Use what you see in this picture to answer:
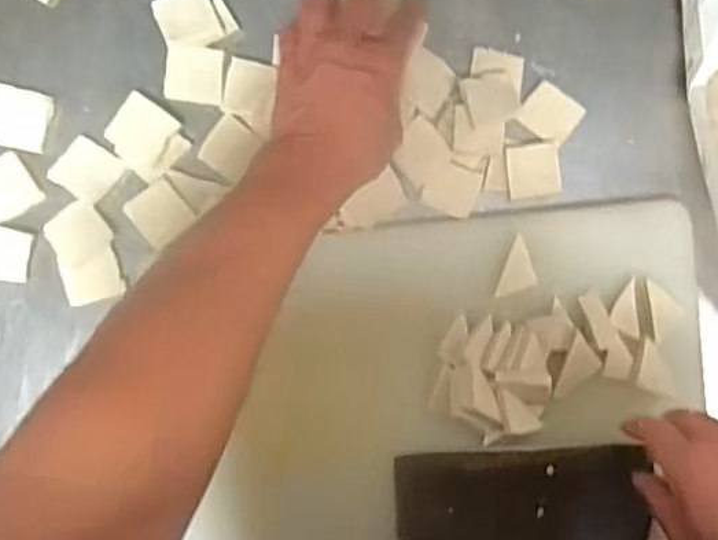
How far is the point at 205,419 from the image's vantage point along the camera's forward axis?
1.244ft

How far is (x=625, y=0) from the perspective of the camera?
2.007 ft

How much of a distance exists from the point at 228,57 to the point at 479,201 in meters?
0.227

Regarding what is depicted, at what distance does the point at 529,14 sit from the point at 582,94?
77 mm

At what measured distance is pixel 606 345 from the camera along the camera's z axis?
0.591 metres

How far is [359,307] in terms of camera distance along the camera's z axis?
0.627 metres

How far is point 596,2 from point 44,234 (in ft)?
1.555

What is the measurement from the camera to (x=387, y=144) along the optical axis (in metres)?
0.519

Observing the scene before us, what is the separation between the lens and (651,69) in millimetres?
618

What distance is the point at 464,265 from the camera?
0.609 meters

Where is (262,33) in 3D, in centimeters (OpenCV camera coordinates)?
(-7.3, -19.0, 65.0)

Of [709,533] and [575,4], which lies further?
[575,4]

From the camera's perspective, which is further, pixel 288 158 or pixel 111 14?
pixel 111 14

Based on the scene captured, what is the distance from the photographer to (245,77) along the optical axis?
63.5 cm

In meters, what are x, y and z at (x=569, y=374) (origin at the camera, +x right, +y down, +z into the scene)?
(0.169, 0.083, 0.602)

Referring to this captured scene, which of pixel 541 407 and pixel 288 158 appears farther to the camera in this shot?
pixel 541 407

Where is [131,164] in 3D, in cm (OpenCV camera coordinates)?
(-17.3, -8.2, 64.0)

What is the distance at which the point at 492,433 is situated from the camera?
60.0 centimetres

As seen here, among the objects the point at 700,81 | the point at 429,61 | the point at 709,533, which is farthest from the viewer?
the point at 429,61

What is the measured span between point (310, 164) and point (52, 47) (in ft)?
0.937

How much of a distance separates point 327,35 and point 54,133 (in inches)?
9.86

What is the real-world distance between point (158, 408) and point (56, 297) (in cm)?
33.9

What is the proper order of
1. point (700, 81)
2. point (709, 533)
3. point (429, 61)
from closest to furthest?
point (709, 533) < point (700, 81) < point (429, 61)
